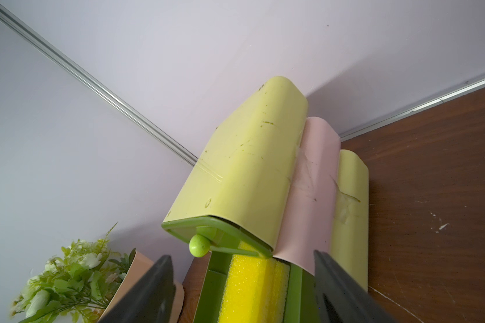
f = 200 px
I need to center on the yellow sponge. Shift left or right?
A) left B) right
B) right
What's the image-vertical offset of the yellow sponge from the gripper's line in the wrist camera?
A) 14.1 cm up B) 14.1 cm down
B) 14.1 cm down
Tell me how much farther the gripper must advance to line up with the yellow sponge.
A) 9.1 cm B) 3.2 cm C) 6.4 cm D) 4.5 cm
C) 6.4 cm
